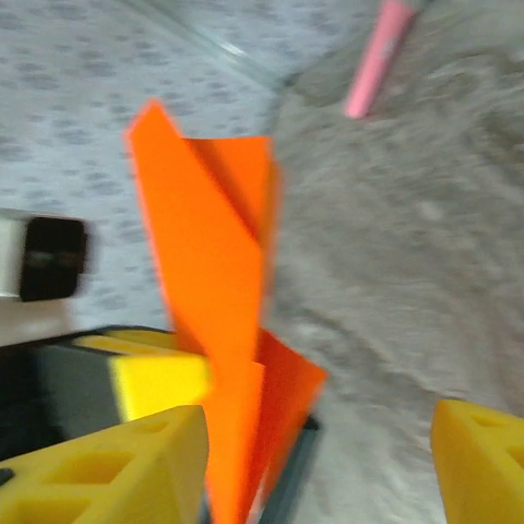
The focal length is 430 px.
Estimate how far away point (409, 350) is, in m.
0.352
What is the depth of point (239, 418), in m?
0.182
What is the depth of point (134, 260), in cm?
70.5
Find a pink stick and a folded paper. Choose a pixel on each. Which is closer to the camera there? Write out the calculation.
Pink stick: pixel (378, 55), depth: about 49.4 cm
Folded paper: pixel (211, 284), depth: about 18.8 cm
Comparison: 18.8 < 49.4
Answer: folded paper
